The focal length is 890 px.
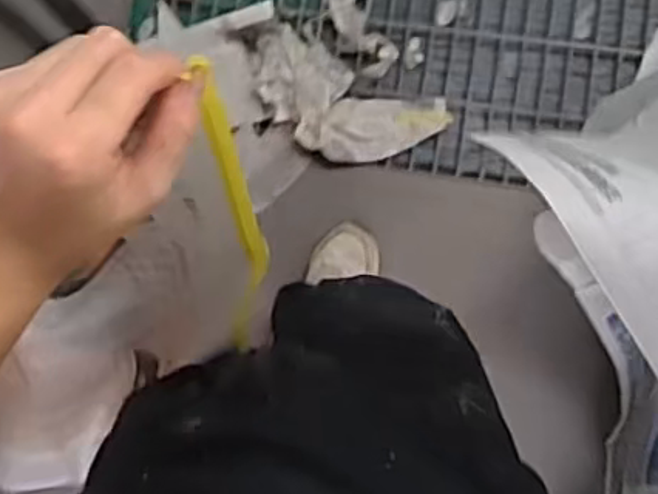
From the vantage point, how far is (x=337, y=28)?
145.3 centimetres

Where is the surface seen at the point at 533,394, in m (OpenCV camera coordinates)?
(0.316, 0.221, 1.442)

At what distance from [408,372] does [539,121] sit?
772 millimetres

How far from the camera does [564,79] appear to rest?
55.19 inches

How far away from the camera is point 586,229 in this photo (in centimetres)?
57.5

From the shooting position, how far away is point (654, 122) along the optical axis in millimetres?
1132

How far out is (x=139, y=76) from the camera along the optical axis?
367 millimetres

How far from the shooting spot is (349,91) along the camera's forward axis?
1438mm

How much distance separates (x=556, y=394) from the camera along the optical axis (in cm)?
140.6

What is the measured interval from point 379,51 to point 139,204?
3.576 ft

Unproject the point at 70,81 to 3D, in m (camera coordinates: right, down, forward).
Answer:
(-0.107, -0.069, 0.357)

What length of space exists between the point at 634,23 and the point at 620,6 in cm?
3.4

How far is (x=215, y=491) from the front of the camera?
0.474 m

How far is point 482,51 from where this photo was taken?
4.669ft

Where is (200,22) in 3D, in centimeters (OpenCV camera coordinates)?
(-22.1, -38.5, 147.6)
